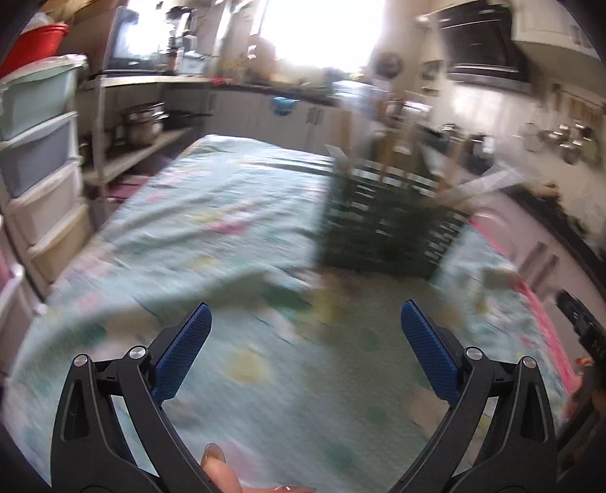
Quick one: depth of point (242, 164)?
Roughly 46.2 centimeters from the viewpoint.
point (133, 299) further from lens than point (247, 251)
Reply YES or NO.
NO
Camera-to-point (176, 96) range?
Its depth is about 134.5 centimeters.
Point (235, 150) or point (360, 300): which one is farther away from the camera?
Point (235, 150), by depth.
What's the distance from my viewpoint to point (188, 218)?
Point (188, 218) sits about 27.4 centimeters away.
